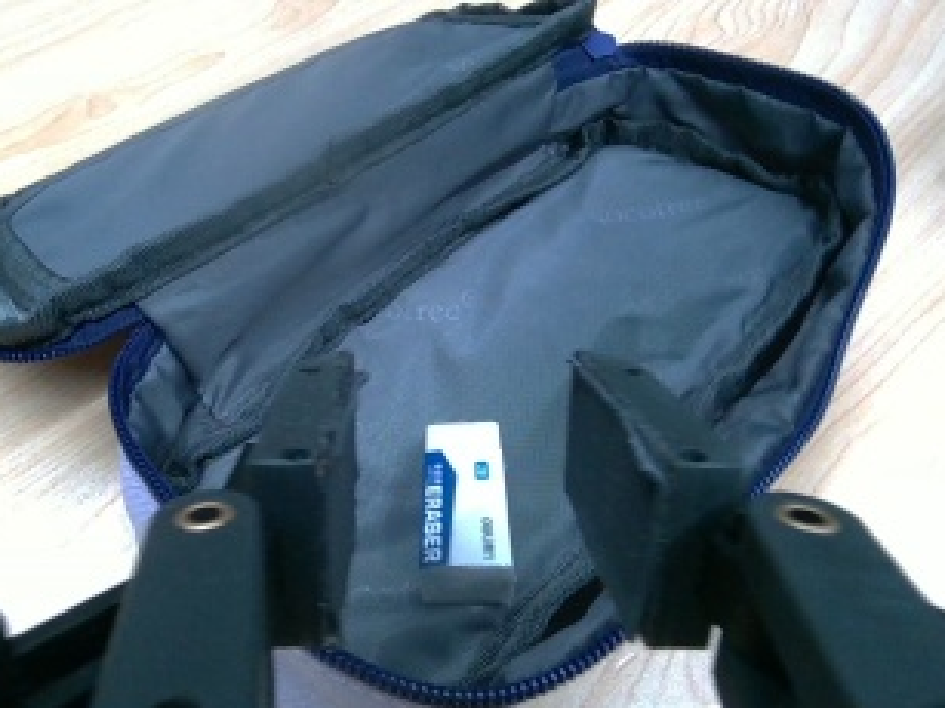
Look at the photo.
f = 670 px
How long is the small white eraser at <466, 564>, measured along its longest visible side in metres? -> 0.040
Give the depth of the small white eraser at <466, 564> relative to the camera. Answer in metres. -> 0.132
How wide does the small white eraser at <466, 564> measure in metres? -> 0.017
